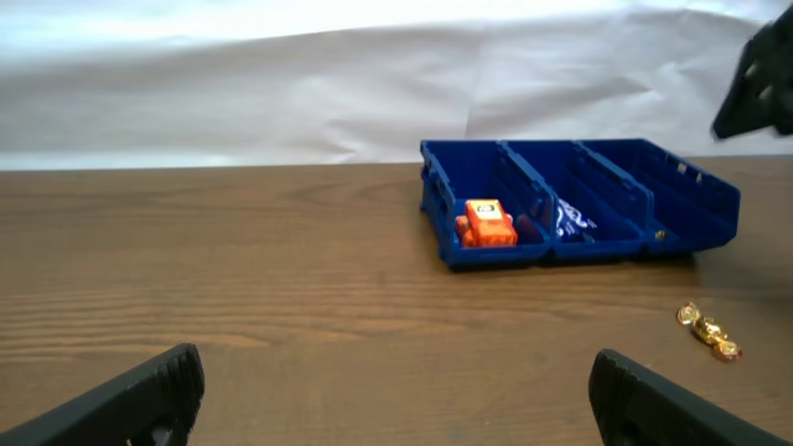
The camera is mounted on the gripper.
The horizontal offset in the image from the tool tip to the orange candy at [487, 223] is 8 centimetres to the right.
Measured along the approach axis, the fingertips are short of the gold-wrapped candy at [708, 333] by 20 centimetres.
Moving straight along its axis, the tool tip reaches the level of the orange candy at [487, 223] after 29 centimetres.
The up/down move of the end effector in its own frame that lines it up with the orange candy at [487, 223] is 10 centimetres down.
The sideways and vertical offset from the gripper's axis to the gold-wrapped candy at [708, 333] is 25 centimetres to the right and 15 centimetres down.
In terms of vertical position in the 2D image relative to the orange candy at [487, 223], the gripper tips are further down.
